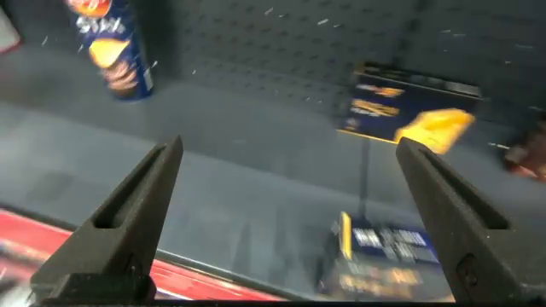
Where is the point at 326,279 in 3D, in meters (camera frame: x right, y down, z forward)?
(0.049, 0.116, 0.252)

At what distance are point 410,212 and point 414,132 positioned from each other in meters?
0.13

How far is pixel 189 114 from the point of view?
1.413ft

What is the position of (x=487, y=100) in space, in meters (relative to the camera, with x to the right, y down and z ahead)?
(0.317, -0.077, 0.405)

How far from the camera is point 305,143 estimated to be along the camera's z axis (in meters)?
0.41

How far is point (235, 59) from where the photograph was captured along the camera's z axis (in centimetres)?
44.7

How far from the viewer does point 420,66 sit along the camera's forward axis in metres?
0.39

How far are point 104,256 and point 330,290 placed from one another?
250 mm

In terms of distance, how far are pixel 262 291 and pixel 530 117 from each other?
1.492 feet

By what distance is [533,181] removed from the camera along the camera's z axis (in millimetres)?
407

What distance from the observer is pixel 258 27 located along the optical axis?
0.41 metres

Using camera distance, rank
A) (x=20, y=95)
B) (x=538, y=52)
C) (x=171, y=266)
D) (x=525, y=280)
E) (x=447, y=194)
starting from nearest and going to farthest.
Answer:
(x=525, y=280) → (x=447, y=194) → (x=171, y=266) → (x=538, y=52) → (x=20, y=95)

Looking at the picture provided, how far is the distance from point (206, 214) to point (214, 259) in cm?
5.5

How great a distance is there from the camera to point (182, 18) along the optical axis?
419 millimetres

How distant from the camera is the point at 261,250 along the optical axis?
0.31 m

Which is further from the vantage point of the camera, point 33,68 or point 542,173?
point 33,68

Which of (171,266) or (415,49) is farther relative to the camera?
(415,49)

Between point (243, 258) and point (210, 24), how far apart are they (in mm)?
336

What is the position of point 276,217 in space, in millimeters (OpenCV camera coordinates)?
(5, 78, 334)

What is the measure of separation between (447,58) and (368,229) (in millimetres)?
296

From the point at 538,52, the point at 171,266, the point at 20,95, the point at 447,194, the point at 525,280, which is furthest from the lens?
the point at 20,95

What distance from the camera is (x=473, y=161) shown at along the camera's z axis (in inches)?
16.77
